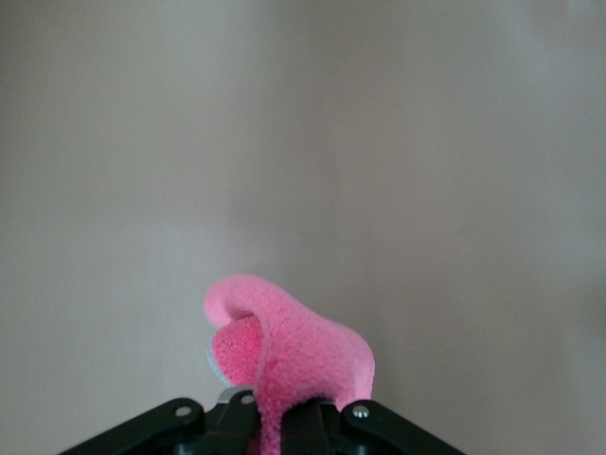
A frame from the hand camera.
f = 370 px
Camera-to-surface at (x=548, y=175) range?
0.464 m
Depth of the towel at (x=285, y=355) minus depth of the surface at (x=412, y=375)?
-0.243 m
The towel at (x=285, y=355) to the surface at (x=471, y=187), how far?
0.388 m
